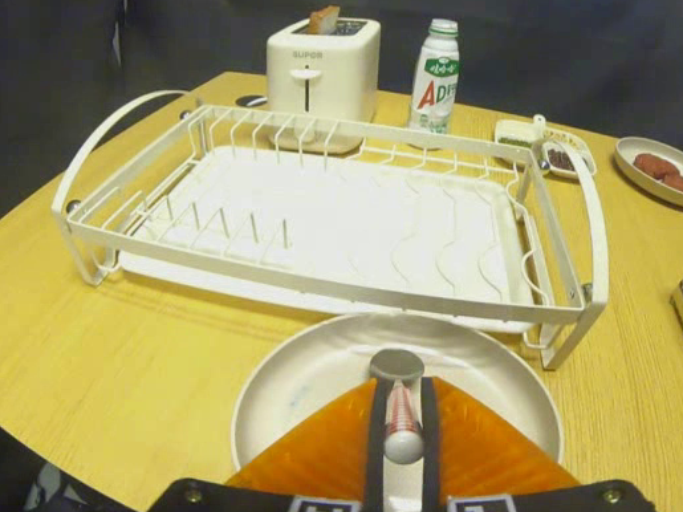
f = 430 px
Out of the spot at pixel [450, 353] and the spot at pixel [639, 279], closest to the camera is the spot at pixel [450, 353].
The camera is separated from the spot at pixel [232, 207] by 0.453 m.
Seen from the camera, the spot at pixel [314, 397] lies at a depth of 0.283 m.
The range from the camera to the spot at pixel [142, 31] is 0.790 m.
